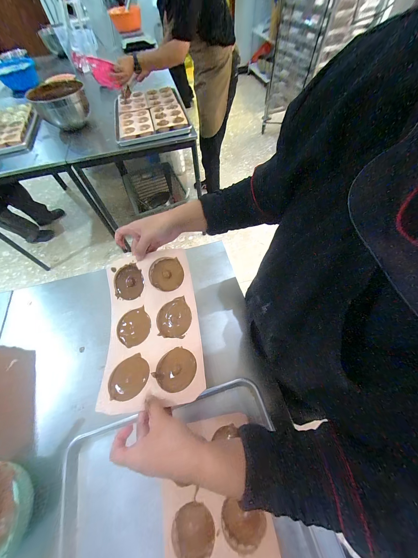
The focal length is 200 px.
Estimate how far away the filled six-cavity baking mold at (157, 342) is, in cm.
35.9
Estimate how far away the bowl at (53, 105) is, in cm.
91.4
